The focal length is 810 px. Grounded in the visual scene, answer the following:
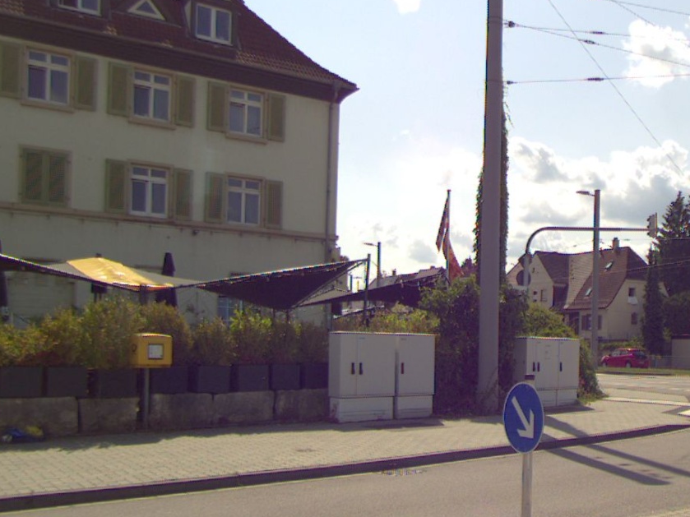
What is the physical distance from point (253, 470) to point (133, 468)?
125cm

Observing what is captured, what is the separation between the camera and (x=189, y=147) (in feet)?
95.1

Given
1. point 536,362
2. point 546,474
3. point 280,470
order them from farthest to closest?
point 536,362, point 280,470, point 546,474

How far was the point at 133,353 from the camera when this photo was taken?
1237cm

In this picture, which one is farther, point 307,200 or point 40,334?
point 307,200

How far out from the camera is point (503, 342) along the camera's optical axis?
1634cm

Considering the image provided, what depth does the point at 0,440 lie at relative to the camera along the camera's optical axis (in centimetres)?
1107

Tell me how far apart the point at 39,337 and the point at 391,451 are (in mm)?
5314

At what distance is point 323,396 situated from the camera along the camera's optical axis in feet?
46.9

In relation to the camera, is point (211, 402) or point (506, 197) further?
point (506, 197)

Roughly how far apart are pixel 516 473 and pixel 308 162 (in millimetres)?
22987

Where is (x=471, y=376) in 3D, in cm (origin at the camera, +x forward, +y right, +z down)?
(1691, 268, 241)

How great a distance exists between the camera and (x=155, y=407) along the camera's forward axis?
41.9ft

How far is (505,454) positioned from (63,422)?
6248 mm

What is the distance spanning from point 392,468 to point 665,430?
5.46m

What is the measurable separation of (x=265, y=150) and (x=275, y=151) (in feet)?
1.35

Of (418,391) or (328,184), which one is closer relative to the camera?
(418,391)

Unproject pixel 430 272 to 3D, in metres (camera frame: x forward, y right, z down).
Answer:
(16.88, 1.79, 0.28)

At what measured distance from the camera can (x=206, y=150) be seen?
2920 centimetres

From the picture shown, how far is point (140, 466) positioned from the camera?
915 cm

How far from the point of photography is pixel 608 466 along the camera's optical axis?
8736 millimetres

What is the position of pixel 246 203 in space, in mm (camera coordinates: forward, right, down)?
(34384, -3845, -2104)

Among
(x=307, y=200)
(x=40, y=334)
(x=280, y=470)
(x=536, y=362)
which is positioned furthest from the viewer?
(x=307, y=200)
